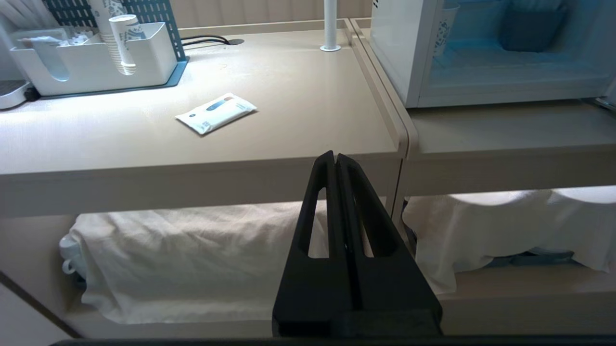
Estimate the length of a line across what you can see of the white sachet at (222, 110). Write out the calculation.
Actual size ~ 12.0 cm
Endpoints: (188, 126), (245, 100)
Apparent size = sqrt((245 - 188)**2 + (126 - 100)**2) = 63 px
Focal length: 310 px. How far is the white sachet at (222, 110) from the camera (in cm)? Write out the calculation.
Depth = focal length * actual size / apparent size = 310 * 12.0 / 63 = 59.0 cm
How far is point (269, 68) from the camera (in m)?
0.775
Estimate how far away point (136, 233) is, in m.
0.811
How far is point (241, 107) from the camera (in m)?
0.603
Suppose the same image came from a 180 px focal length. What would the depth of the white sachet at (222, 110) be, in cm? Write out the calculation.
Depth = focal length * actual size / apparent size = 180 * 12.0 / 63 = 34.3 cm
